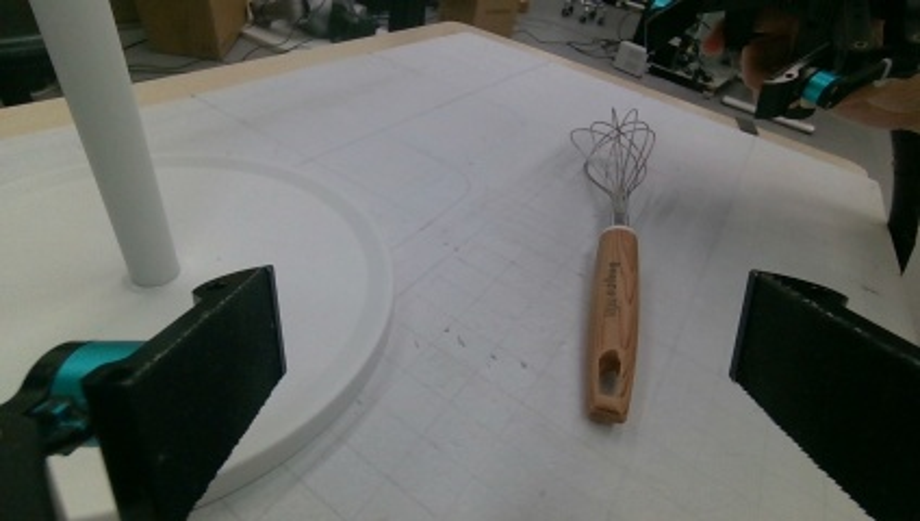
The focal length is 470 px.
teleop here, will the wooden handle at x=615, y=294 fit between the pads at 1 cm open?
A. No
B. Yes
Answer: A. No
